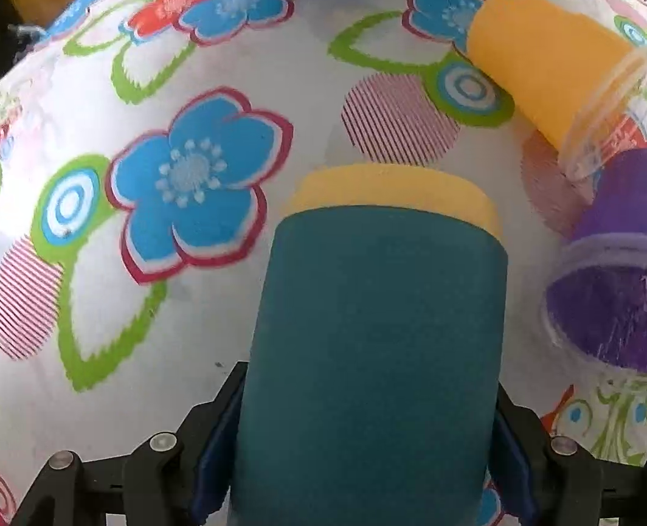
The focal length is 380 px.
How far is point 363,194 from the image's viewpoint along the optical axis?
8.3cm

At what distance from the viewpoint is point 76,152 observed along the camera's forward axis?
160mm

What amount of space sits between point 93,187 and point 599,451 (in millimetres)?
259

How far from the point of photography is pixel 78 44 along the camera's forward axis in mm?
191

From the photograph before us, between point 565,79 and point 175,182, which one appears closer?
point 565,79

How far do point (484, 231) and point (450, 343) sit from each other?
0.092 feet

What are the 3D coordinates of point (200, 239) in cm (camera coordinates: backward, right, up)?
(-14.3, -4.9, 0.9)

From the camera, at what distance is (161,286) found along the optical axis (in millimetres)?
138

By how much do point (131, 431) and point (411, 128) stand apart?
17.4cm

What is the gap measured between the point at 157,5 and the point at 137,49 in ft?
0.17

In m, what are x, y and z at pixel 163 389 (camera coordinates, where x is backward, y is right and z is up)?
(-0.126, -0.061, -0.047)

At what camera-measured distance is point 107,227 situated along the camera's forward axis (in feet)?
0.48

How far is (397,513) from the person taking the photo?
63mm

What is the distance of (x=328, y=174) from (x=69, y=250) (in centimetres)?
13.2

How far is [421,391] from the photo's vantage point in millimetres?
70

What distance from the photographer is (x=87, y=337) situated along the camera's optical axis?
0.436 ft

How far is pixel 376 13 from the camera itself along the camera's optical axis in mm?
184

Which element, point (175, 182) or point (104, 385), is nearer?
point (104, 385)

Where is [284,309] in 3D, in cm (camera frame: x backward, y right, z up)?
(-8.4, -0.9, -1.1)

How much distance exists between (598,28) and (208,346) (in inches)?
7.98

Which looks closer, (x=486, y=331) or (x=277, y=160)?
(x=486, y=331)

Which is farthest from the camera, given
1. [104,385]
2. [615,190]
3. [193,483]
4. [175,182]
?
[175,182]

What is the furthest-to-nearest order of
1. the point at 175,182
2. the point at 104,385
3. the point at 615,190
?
1. the point at 175,182
2. the point at 104,385
3. the point at 615,190
